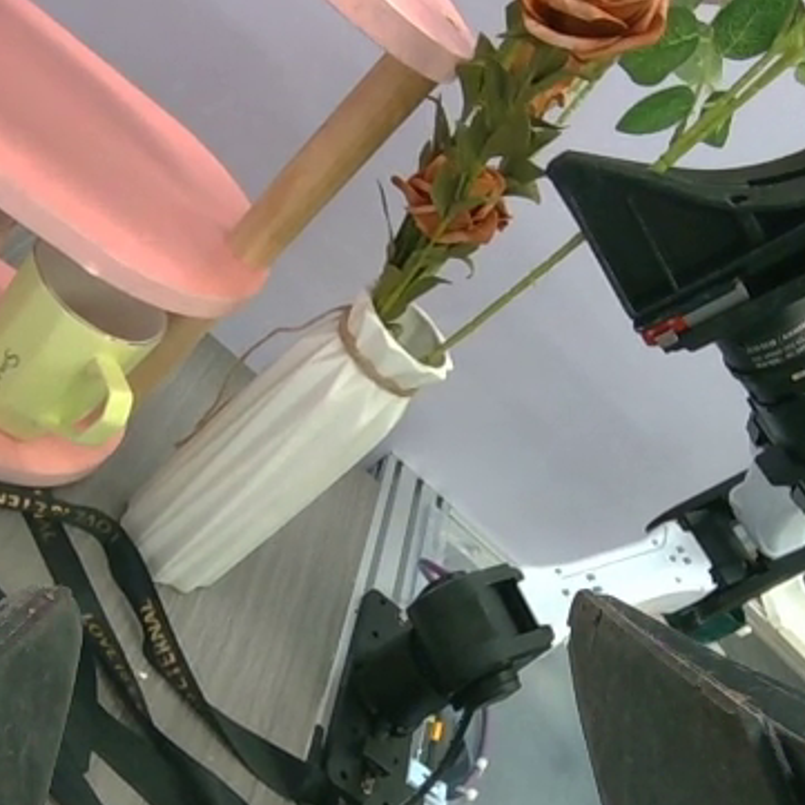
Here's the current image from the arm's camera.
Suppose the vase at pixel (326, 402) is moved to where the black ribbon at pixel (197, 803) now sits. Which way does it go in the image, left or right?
Left
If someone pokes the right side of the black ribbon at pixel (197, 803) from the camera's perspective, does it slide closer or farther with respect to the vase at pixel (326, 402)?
Farther
